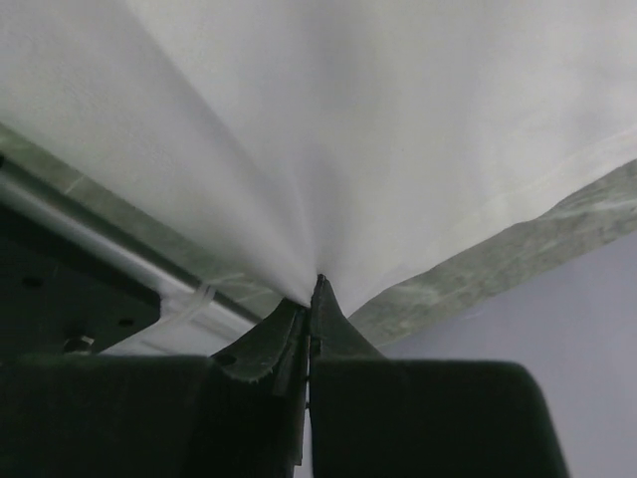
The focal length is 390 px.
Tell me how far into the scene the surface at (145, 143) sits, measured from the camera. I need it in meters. 0.118 meters
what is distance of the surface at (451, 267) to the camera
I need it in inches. 8.6 inches
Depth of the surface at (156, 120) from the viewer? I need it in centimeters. 11.4 centimeters
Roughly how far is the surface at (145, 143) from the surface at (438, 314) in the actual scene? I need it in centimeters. 21.0 centimeters
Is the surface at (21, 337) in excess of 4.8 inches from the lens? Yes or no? Yes
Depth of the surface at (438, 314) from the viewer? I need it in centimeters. 26.2 centimeters
